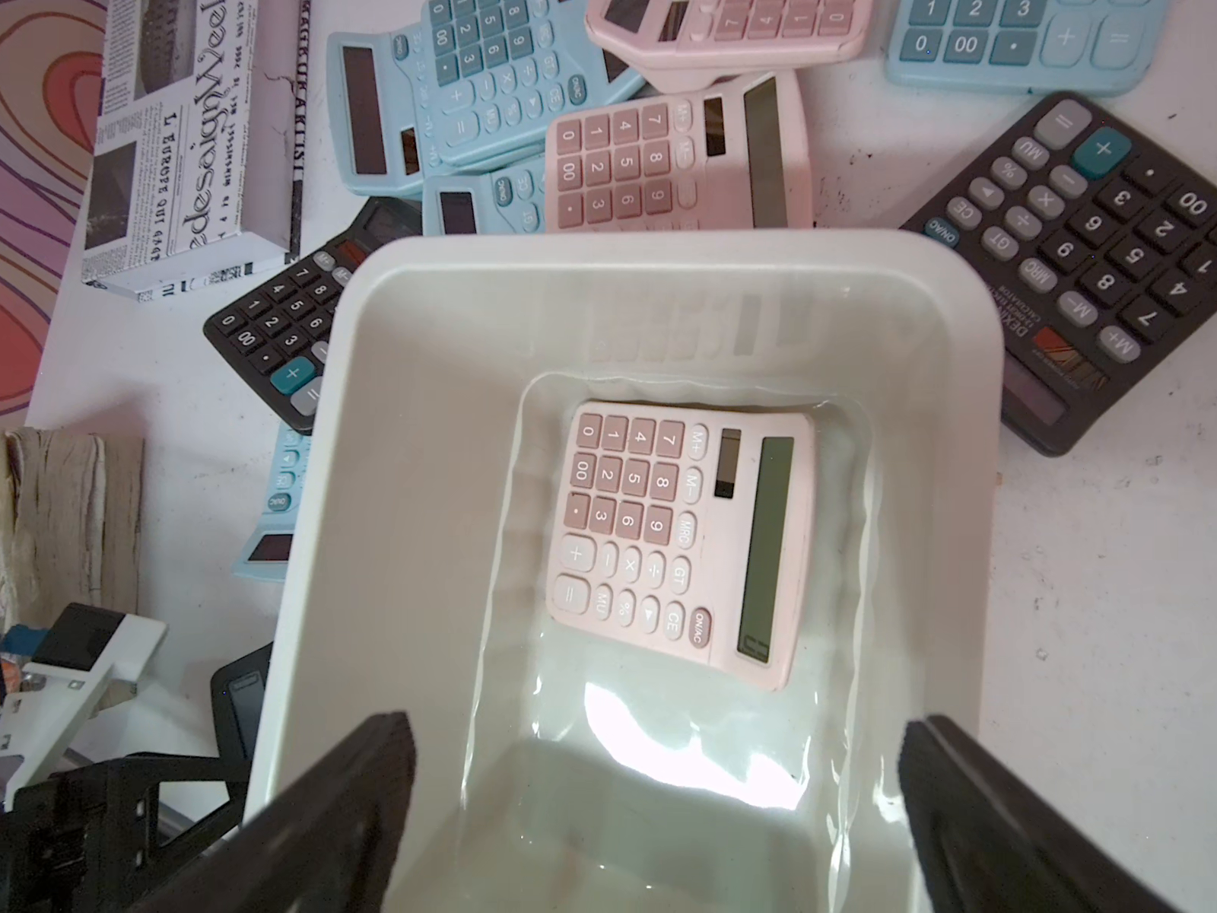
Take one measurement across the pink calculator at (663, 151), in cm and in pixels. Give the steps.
Real size ≈ 15.0 cm
Endpoints: (547, 153), (807, 149)
Size in pixels = √((807 - 547)² + (153 - 149)²) = 260 px
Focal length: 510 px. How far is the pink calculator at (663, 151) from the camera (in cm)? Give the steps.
Depth = focal length × real size / size in pixels = 510 × 15.0 / 260 = 29.4 cm
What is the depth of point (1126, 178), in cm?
23.7
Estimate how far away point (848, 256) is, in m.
0.141
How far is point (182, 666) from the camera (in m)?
0.387
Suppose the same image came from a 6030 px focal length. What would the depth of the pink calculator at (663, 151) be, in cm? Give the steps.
Depth = focal length × real size / size in pixels = 6030 × 15.0 / 260 = 347.9 cm
